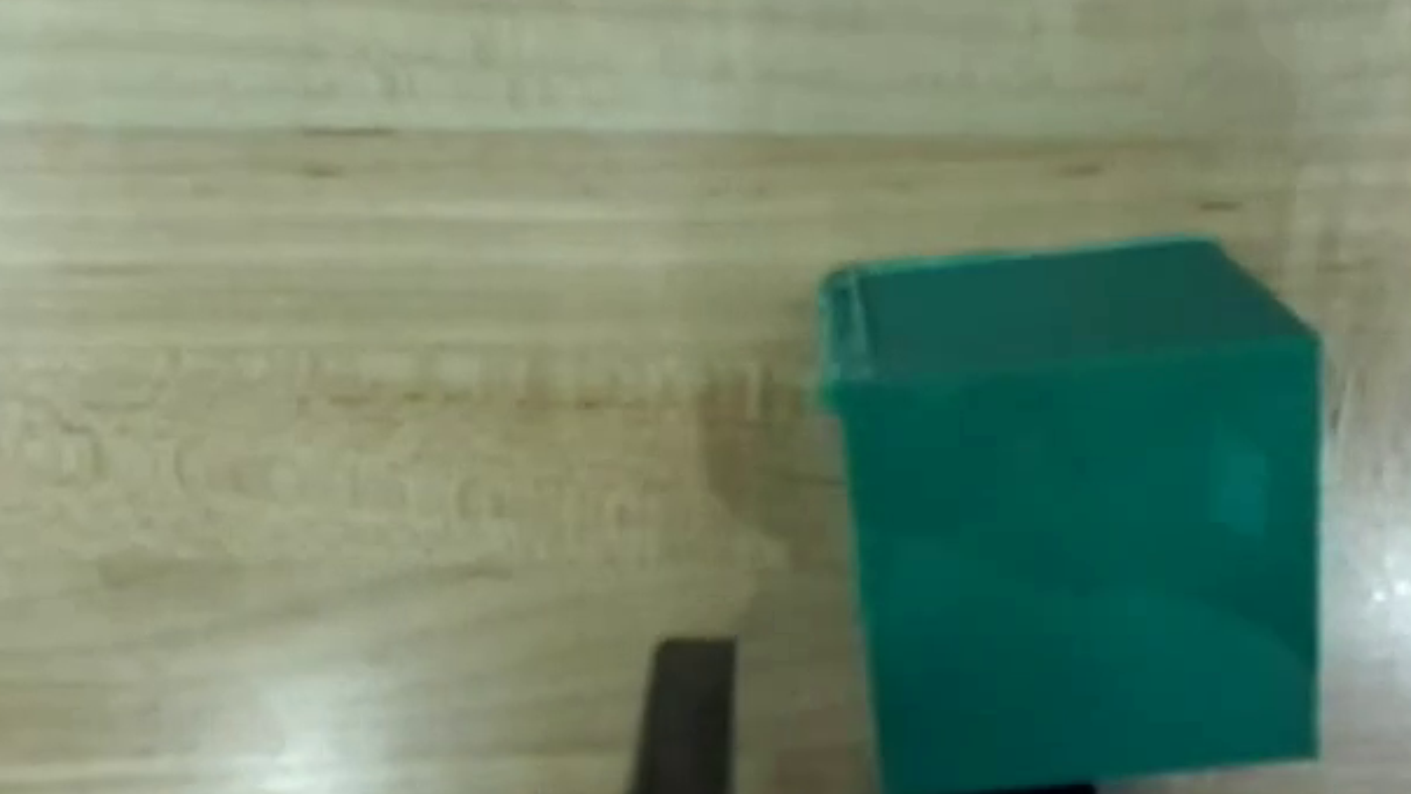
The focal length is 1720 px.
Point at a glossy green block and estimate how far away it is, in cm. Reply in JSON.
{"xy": [1075, 392], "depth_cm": 15.6}
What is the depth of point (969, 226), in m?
0.197
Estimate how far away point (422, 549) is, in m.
0.211
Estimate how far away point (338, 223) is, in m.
0.197
